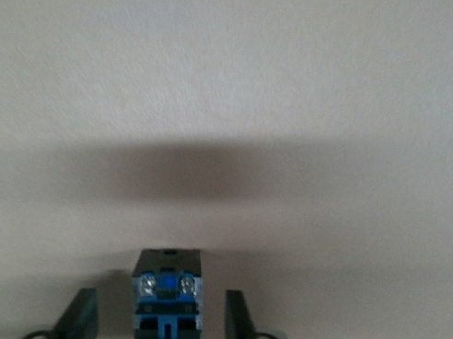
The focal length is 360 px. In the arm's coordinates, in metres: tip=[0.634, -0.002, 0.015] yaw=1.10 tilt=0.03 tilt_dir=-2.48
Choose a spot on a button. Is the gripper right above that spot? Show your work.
Button: pixel (168, 310)
Where the gripper would land: (163, 309)
Error right in the picture ≈ 0.004 m
Error up in the picture ≈ 0.008 m
Picture right, in the arm's axes = (cos(yaw), sin(yaw)) = (cos(1.10), sin(1.10)) = (0.454, 0.891)
Picture up, in the arm's axes = (-sin(yaw), cos(yaw)) = (-0.891, 0.454)
Move = error right × picture right + error up × picture up = 0.004 × (0.454, 0.891) + 0.008 × (-0.891, 0.454) = (-0.005, 0.007) m
New position = tip + move = (0.634, -0.002) + (-0.005, 0.007) = (0.629, 0.005) m
Distance to move = √((-0.005)² + 0.007²) = 0.009 m
Lined up (within 0.02 m)? 0.009 < 0.02, so yes
